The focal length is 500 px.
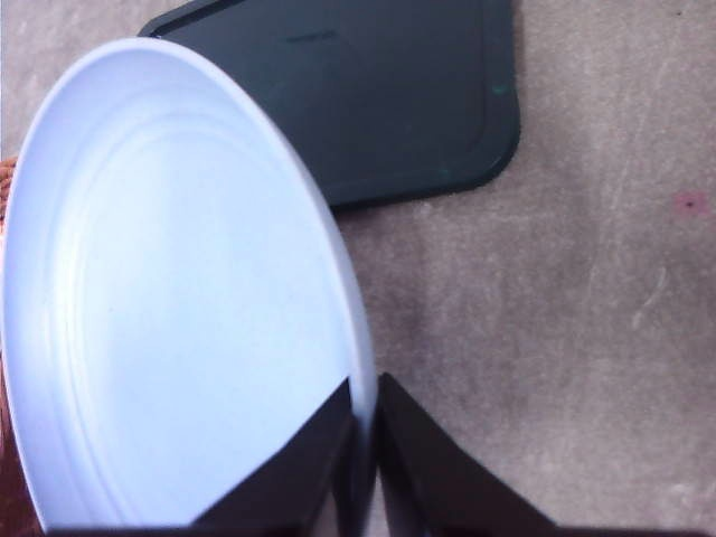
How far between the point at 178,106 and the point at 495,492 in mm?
140

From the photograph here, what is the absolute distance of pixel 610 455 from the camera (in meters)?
0.174

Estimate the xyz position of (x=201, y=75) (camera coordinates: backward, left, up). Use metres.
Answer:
(-0.139, 0.045, 0.053)

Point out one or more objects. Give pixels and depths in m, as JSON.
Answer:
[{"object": "plate", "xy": [180, 303], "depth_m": 0.180}]

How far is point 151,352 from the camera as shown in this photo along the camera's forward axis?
194mm

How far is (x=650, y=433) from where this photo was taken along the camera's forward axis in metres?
0.170

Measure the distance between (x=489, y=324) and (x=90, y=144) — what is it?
166 millimetres

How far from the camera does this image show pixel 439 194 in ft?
0.741

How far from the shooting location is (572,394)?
7.26 inches

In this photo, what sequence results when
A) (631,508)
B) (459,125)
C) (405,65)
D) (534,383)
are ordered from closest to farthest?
1. (631,508)
2. (534,383)
3. (459,125)
4. (405,65)

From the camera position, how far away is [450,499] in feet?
0.233

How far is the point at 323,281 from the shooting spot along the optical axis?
128 millimetres

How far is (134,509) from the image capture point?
194mm

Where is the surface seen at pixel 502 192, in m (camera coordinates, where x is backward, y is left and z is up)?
(-0.214, -0.057, 0.031)

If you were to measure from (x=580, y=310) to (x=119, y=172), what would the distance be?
179mm

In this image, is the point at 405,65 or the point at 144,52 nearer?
the point at 144,52

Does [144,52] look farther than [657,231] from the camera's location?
No

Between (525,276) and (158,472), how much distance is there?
0.160 m
